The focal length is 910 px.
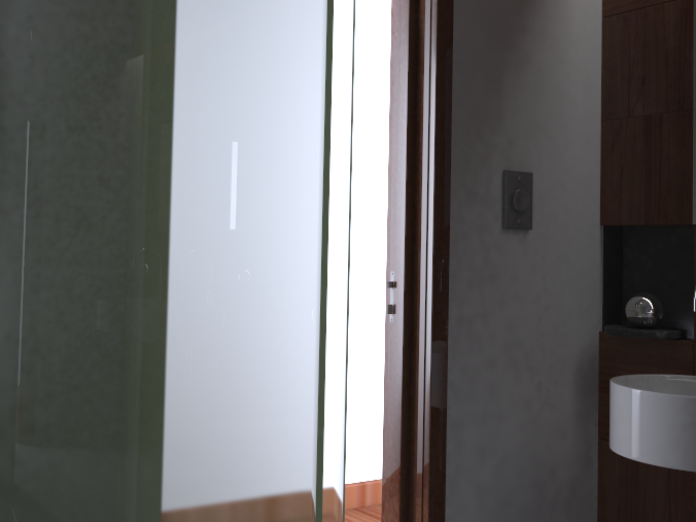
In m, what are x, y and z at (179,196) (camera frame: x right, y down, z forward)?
(-0.22, -0.08, 1.17)

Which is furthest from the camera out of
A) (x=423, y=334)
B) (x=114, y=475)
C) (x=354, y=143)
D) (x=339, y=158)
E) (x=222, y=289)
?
(x=354, y=143)

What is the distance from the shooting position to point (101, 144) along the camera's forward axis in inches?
43.5

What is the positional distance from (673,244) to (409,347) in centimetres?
88

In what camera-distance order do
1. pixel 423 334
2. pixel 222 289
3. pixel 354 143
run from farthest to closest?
pixel 354 143
pixel 423 334
pixel 222 289

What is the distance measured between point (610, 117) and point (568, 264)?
0.46 meters

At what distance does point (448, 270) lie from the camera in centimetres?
245

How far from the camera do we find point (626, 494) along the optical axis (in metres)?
2.73

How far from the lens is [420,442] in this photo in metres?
2.45

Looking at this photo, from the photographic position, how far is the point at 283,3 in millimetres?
1256

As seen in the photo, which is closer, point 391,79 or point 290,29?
point 290,29

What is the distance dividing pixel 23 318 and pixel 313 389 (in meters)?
0.43

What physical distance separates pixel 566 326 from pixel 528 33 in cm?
86

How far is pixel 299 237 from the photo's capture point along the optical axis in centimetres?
128

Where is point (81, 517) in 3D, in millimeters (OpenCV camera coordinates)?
(-322, 309, 1105)

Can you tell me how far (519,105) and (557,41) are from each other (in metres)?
0.26

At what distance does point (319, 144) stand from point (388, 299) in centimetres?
127

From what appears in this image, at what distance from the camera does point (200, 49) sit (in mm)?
1181

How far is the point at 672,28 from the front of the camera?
2604mm

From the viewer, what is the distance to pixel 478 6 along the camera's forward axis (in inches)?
98.4

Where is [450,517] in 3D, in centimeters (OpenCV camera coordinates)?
(27, 67, 247)

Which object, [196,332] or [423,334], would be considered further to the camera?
[423,334]

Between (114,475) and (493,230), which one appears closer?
(114,475)
